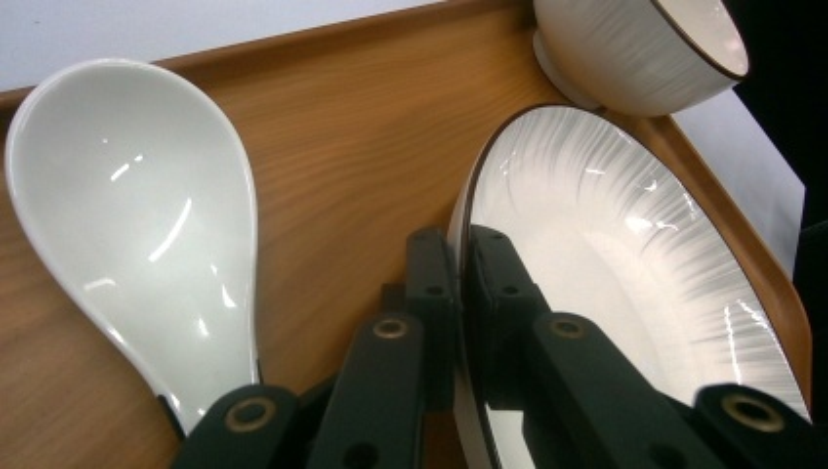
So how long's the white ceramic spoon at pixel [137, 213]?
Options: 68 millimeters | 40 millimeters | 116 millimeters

68 millimeters

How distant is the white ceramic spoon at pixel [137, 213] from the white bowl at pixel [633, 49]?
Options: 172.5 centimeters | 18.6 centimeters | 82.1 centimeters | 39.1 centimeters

18.6 centimeters

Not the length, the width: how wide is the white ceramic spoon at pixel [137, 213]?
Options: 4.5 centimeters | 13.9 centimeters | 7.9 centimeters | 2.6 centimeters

4.5 centimeters

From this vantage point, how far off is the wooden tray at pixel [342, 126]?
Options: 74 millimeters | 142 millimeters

142 millimeters

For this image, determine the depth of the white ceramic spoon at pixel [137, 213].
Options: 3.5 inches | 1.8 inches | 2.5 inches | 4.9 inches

3.5 inches

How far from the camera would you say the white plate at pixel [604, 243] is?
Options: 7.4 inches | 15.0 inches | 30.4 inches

7.4 inches

